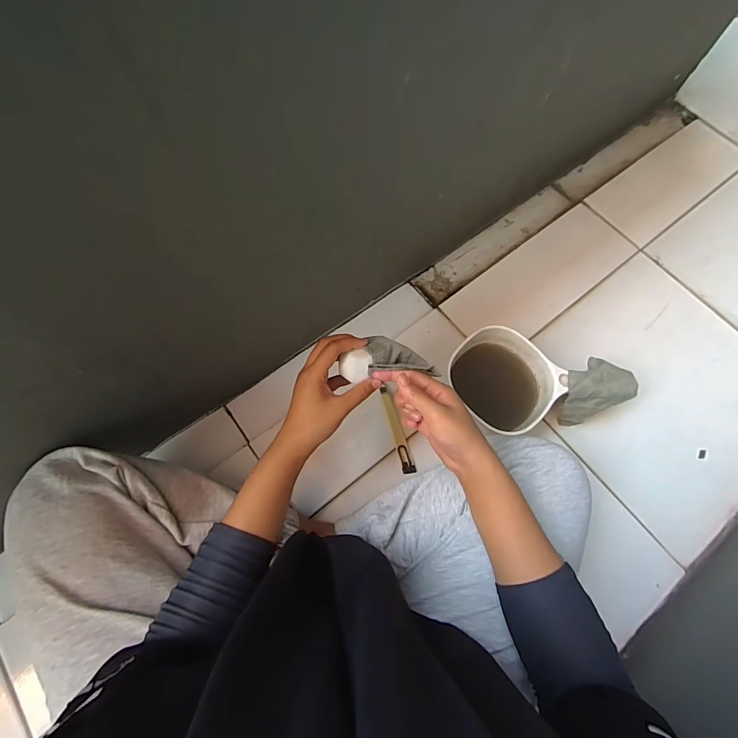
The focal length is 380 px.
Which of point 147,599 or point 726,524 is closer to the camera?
point 147,599

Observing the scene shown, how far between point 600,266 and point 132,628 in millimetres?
880

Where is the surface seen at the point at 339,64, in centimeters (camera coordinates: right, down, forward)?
(-3.1, -31.9, 40.0)

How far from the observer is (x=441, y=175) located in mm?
517

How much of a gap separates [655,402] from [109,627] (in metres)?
0.79

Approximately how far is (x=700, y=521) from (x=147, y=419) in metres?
0.84

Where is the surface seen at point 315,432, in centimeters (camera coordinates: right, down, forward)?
(-5.5, 6.6, 39.5)

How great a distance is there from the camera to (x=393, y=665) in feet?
1.18

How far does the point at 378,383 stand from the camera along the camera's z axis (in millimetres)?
417

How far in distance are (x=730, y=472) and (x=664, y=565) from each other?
0.619ft

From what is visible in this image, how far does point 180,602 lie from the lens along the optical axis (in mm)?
323

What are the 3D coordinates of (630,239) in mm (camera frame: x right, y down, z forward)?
(513, -254, 748)

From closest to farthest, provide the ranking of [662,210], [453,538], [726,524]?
1. [453,538]
2. [726,524]
3. [662,210]

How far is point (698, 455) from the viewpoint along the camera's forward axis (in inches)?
24.06

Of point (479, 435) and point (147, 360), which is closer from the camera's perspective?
point (479, 435)

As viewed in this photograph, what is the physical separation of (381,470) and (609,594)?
37.3 centimetres

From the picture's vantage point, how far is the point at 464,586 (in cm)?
39.3

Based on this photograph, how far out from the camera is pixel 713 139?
83.1 cm

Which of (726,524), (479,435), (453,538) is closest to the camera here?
(479,435)

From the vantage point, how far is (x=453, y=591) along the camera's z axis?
15.50 inches

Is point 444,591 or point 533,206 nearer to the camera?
point 444,591

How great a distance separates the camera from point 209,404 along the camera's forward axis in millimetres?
619

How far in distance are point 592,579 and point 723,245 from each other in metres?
0.68
